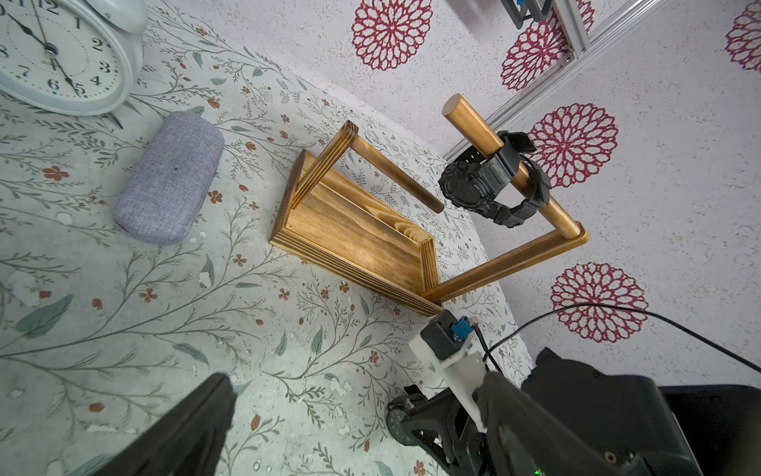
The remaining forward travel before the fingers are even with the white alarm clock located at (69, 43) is 19.0 cm.
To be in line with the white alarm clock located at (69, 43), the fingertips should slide 23.2 cm left.
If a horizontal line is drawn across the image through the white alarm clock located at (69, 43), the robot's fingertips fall below it.
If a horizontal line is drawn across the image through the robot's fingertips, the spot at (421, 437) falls below it.
